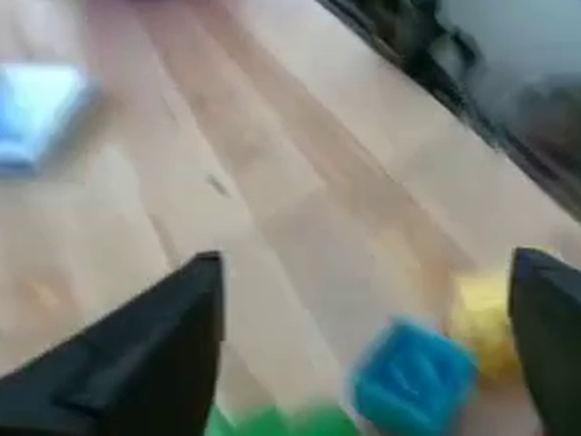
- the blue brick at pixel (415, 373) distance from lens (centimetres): 22.5
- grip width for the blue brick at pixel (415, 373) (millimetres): 36
